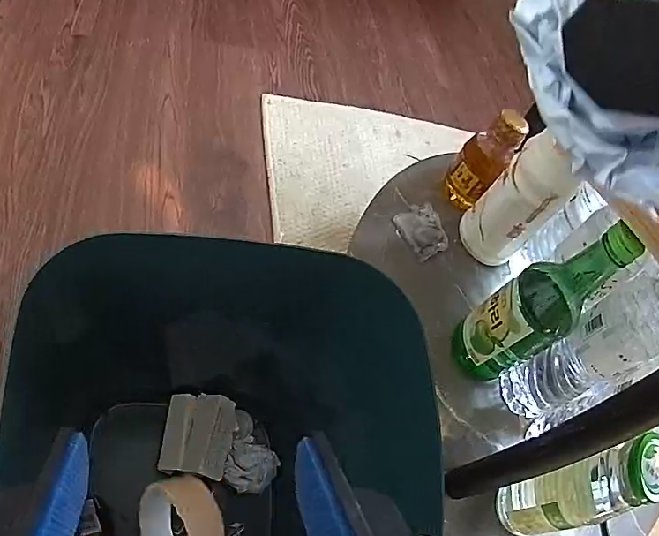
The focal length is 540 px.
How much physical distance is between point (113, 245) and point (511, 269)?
42.2 centimetres

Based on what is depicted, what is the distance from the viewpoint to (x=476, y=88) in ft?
3.124

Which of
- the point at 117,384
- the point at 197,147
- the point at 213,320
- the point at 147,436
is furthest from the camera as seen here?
the point at 197,147

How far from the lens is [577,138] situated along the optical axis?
3.53 inches

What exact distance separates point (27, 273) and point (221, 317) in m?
0.297

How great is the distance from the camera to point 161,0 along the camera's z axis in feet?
2.661

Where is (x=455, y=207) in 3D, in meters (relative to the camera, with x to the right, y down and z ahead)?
(0.138, -0.065, 0.574)

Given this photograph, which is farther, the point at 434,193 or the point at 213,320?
the point at 434,193

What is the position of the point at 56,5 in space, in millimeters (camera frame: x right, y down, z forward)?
(-422, -450, 742)

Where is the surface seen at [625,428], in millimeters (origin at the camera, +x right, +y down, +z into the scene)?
(173, 83, 265)

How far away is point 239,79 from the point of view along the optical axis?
29.98 inches

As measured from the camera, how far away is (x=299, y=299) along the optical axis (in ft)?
1.128

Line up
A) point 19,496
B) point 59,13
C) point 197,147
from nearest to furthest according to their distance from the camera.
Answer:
point 19,496, point 197,147, point 59,13

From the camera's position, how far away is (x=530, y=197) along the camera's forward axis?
1.516 ft

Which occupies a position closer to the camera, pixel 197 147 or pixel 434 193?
pixel 434 193

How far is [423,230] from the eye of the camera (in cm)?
54.2

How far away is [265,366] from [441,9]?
0.956 meters

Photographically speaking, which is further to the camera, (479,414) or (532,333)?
(479,414)

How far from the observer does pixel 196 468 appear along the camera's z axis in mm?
447

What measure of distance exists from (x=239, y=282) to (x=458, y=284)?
27.4 centimetres

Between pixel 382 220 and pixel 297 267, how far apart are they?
0.768 ft

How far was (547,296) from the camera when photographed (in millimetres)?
399

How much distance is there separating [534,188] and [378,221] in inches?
6.20
